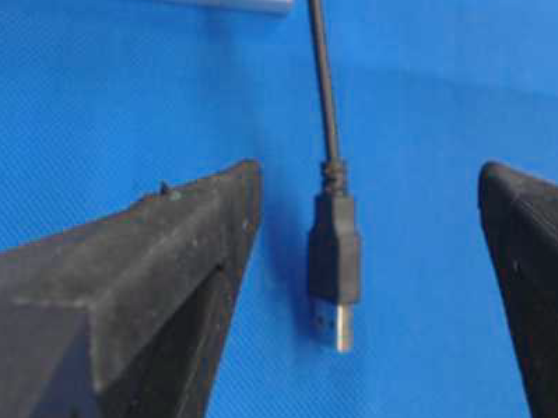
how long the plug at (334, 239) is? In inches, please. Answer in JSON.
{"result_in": 1.8}
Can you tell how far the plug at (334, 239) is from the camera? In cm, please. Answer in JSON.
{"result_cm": 21.8}
